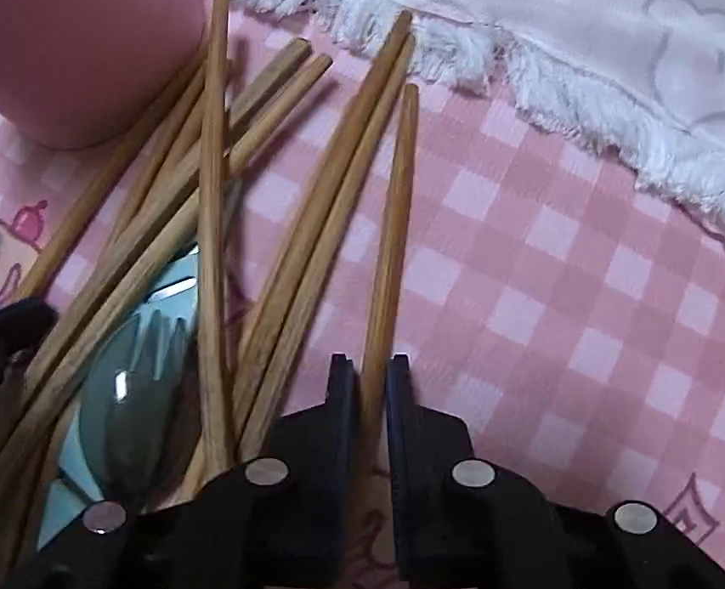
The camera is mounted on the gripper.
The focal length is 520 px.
* **the surface at (86, 320) distance from lens (centimetres):** 13
* **the surface at (328, 446) camera depth (centimetres):** 9
* **the surface at (631, 167) z distance from camera (centimetres):** 13
* **distance from camera to the surface at (420, 400) (centimetres):** 13
* **lens-to-surface at (722, 31) distance (centimetres):** 13
* **measured depth of the surface at (640, 478) (centimetres):** 12
